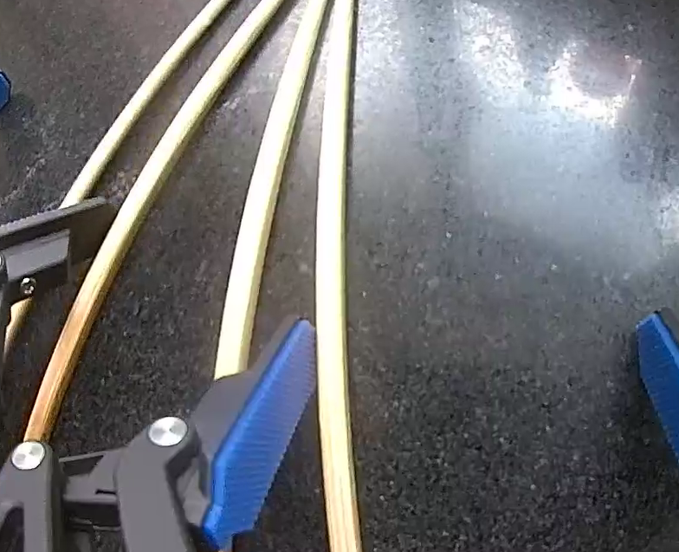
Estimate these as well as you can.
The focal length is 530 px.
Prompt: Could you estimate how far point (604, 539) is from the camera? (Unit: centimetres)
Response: Approximately 10.3 cm.

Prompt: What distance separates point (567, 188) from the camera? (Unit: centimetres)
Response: Approximately 12.5 cm.

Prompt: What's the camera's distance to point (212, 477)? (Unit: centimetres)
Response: Approximately 7.8 cm.

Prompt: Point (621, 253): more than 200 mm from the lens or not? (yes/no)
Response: No.

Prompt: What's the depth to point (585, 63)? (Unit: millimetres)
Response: Approximately 132 mm.

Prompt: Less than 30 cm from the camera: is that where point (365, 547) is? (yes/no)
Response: Yes.

